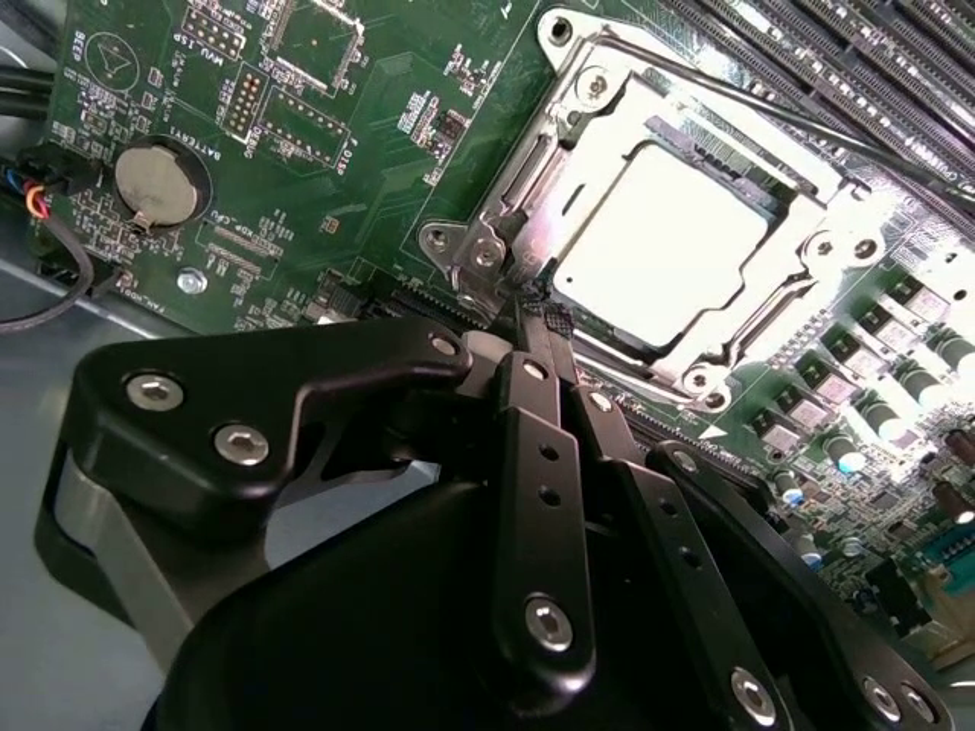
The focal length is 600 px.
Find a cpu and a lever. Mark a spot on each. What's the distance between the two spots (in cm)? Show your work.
Cpu: at (658, 245), depth ≈ 14.7 cm
Lever: at (707, 76), depth ≈ 13.2 cm
Difference in the image plane ≈ 3.5 cm
Depth difference = 14.7 − 13.2 = 1.5 cm
Distance = √(difference in the image plane² + depth difference²) = √(3.5² + 1.5²) = 3.8 cm
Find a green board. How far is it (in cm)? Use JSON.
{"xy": [352, 137], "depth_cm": 14.5}
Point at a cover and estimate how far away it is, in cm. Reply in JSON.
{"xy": [610, 145], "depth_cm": 13.6}
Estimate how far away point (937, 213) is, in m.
0.15
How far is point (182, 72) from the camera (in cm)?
13.8
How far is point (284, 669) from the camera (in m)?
0.06
